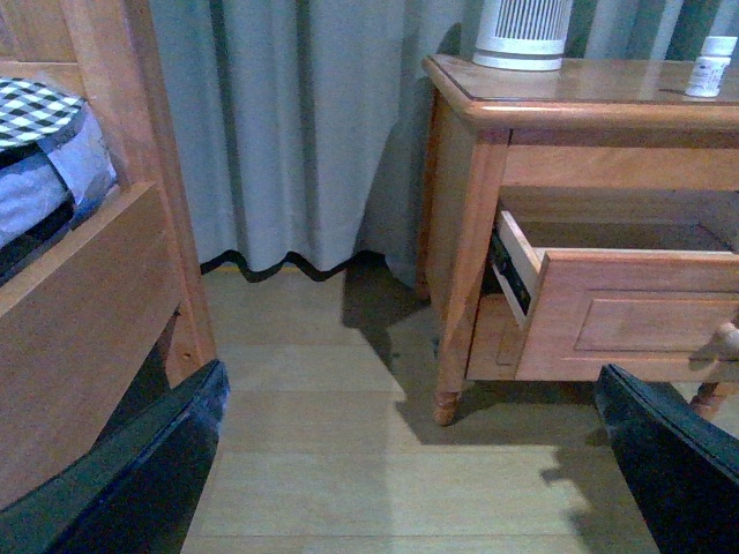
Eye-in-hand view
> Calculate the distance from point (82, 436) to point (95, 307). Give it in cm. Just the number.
9.9
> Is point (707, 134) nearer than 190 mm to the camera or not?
no
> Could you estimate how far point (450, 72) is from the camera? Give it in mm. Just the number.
610
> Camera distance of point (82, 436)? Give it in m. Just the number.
0.348
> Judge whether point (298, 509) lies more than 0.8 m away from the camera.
no
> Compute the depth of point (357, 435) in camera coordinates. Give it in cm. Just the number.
70.1
